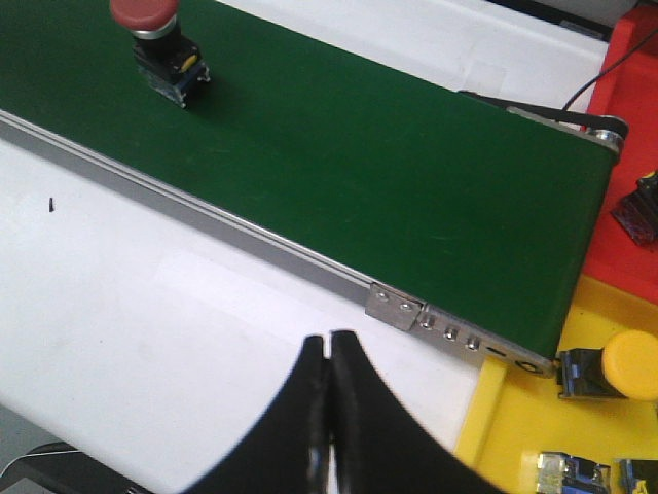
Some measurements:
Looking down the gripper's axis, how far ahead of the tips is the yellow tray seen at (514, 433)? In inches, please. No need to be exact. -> about 6 in
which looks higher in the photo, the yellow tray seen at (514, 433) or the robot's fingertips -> the robot's fingertips
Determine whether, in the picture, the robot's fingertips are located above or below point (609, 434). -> above
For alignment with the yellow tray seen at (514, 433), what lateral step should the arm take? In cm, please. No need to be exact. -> right by 12 cm
